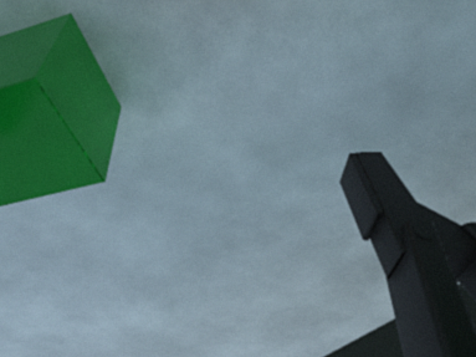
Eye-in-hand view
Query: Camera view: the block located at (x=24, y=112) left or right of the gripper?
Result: left
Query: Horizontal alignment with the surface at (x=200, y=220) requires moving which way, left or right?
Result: right
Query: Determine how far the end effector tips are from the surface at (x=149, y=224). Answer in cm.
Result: 12.4
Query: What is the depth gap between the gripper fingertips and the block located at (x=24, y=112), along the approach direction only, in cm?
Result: 1.4
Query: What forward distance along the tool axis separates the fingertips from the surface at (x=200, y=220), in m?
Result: 0.058
